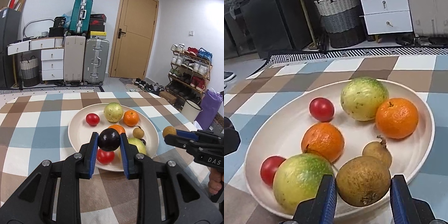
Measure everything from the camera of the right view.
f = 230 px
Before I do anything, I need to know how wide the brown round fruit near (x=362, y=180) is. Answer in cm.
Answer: 2.8
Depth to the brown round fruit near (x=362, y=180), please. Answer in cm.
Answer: 11.2
